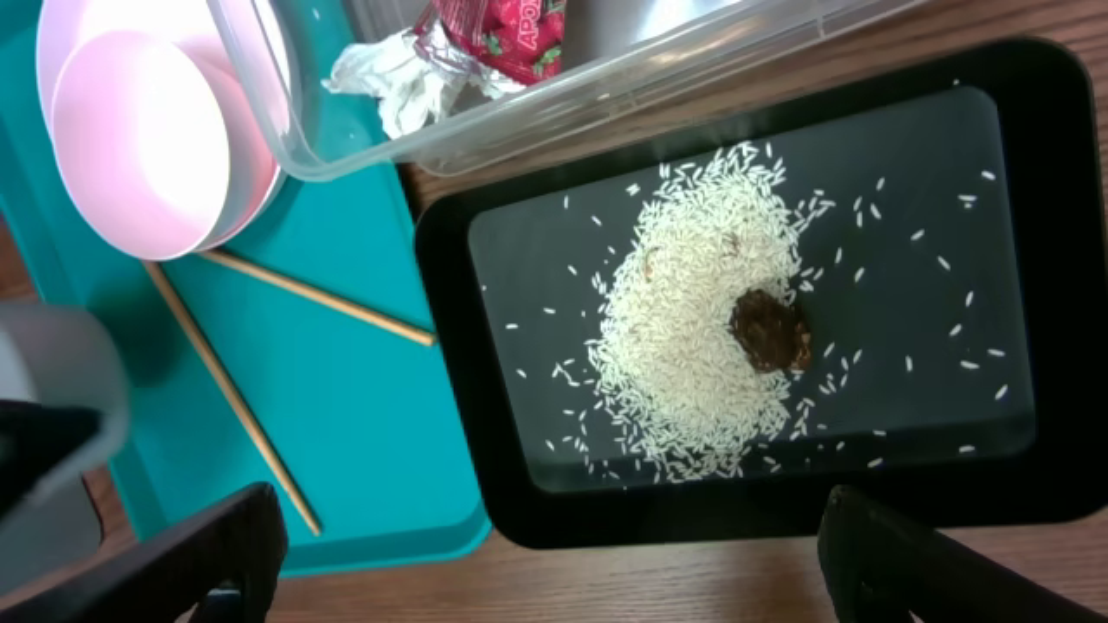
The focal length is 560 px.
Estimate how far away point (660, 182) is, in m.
0.273
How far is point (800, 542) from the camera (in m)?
0.293
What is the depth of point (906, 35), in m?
0.234
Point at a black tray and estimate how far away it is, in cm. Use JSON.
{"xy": [1013, 111], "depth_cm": 22.4}
